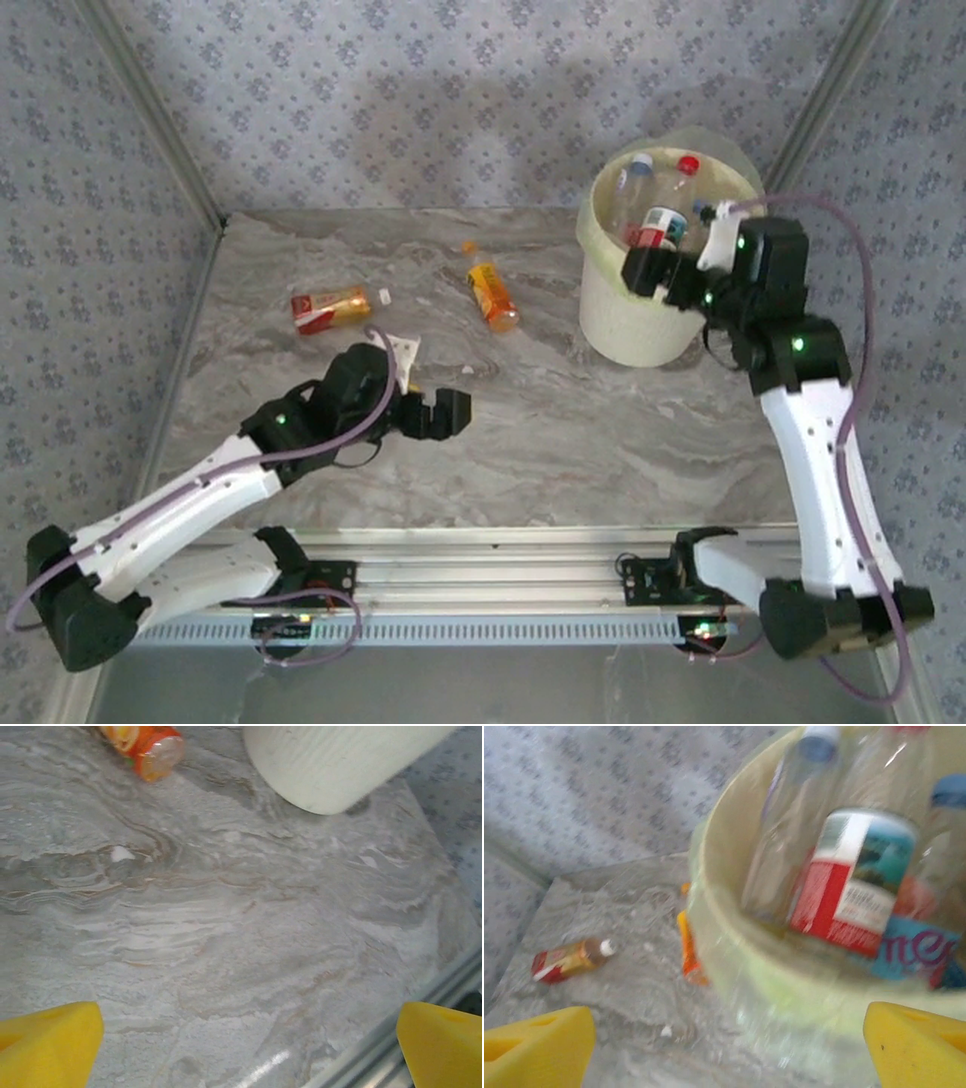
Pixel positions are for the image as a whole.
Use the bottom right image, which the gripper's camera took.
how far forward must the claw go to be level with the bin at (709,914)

10.6 centimeters.

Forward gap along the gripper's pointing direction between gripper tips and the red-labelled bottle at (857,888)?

10.4 centimeters.

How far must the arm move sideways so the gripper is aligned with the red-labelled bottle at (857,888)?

8.3 centimeters to the right.

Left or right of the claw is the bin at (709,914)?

Left.

